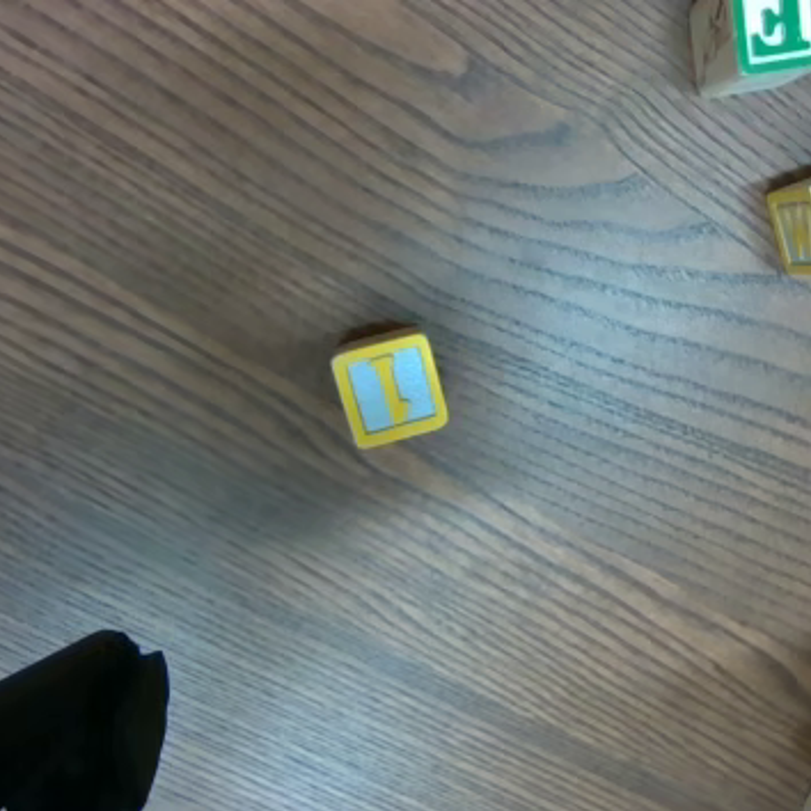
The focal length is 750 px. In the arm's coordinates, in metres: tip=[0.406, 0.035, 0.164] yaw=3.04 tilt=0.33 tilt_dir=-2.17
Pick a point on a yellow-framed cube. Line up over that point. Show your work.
Yellow-framed cube: pixel (390, 392)
Going straight down, the gripper lands at: (426, 430)
Offset right in the picture ≈ -0.013 m
Offset up in the picture ≈ 0.018 m
Picture right, in the arm's axes = (cos(yaw), sin(yaw)) = (cos(3.04), sin(3.04)) = (-0.995, 0.101)
Picture up, in the arm's axes = (-sin(yaw), cos(yaw)) = (-0.101, -0.995)
Move = offset right × picture right + offset up × picture up = -0.013 × (-0.995, 0.101) + 0.018 × (-0.101, -0.995) = (0.011, -0.019) m
Target = tip + move = (0.406, 0.035) + (0.011, -0.019) = (0.417, 0.016) m
Length of the move = √(0.011² + (-0.019)²) = 0.022 m
Lined up before moving (within 0.02 m)? 0.022 ≥ 0.02, so no
